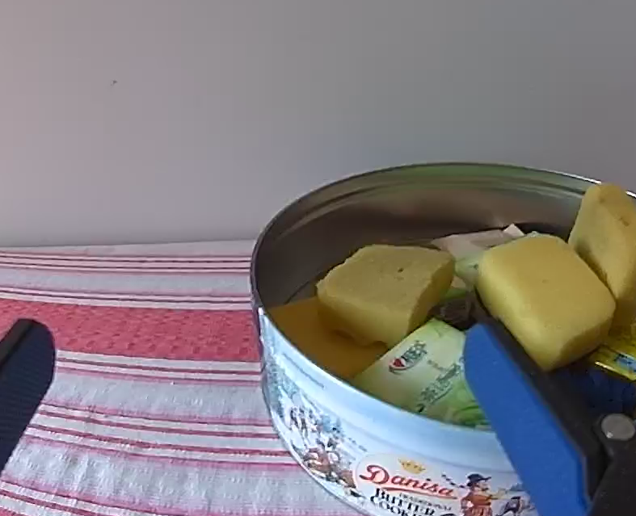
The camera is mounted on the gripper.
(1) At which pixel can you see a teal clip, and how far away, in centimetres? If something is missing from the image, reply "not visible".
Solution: not visible
(2) Between point [106, 399] and point [357, 161], how much farther out is the latter? (in centimetres)
Solution: Approx. 11.8 centimetres
(3) Find the round butter-cookie tin. Give the pixel, then the depth in centimetres. If something is missing from the image, reply "not visible".
Solution: [401, 478], 19.0 centimetres
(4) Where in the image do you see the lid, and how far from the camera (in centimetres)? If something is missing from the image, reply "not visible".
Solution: not visible
